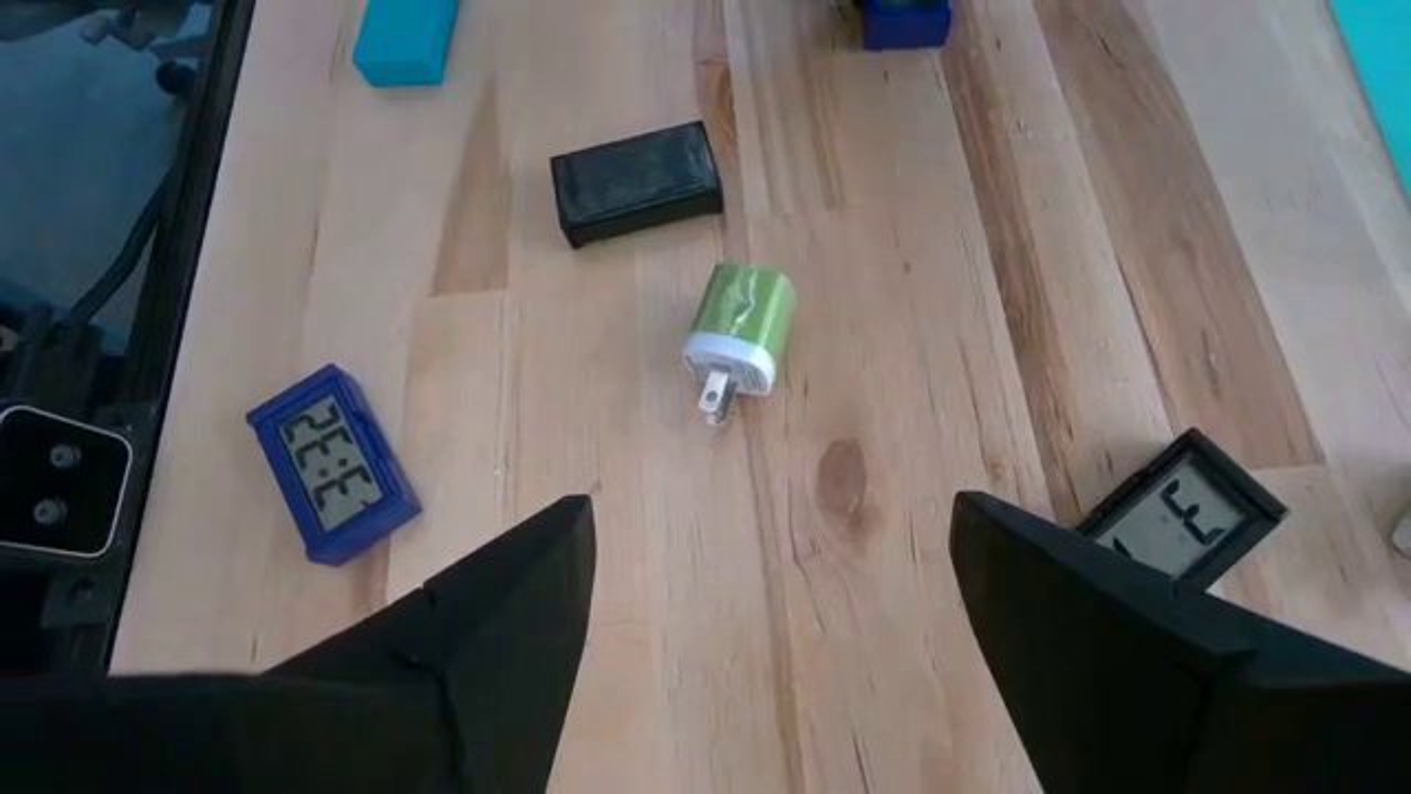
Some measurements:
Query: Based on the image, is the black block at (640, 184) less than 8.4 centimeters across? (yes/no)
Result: yes
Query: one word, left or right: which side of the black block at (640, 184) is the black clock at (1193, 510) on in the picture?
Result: right
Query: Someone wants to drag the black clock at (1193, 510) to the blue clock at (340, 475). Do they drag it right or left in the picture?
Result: left
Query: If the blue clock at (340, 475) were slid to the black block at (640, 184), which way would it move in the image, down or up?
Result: up
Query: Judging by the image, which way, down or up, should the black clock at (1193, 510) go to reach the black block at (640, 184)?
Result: up
